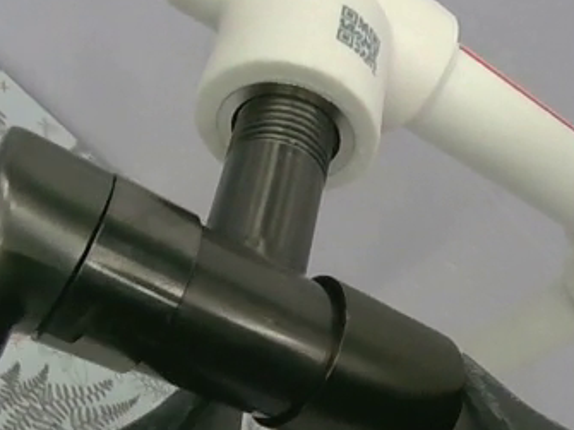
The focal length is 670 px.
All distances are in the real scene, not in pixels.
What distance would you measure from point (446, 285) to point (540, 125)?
1.127 feet

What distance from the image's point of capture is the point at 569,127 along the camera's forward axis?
17.7 centimetres

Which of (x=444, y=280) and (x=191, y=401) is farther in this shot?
(x=444, y=280)

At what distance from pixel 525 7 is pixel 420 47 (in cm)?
26.9

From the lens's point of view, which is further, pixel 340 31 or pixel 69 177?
pixel 340 31

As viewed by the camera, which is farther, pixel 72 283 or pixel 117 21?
pixel 117 21

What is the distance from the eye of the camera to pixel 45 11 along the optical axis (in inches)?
21.96

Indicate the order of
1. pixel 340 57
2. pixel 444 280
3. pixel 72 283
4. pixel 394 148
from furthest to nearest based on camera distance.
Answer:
pixel 444 280 → pixel 394 148 → pixel 340 57 → pixel 72 283

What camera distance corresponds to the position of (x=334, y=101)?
0.420 ft

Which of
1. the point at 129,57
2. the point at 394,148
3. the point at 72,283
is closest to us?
the point at 72,283

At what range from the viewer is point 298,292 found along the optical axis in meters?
0.110

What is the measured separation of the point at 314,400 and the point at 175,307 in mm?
27

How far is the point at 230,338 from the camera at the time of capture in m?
0.101

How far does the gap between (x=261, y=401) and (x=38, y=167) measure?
0.157ft

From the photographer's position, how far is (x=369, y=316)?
0.112 m

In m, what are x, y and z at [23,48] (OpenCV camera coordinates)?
(-0.214, -0.134, 0.587)

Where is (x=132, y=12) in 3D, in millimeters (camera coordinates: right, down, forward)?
(-111, -146, 521)

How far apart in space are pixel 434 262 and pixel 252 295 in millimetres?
411

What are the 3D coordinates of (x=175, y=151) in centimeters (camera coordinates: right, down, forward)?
(-8.9, -5.0, 56.6)

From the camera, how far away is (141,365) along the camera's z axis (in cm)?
10.1

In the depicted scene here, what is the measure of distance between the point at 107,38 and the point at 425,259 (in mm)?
295

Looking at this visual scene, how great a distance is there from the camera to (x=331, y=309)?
11.1 cm

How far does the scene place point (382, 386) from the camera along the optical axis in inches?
4.26
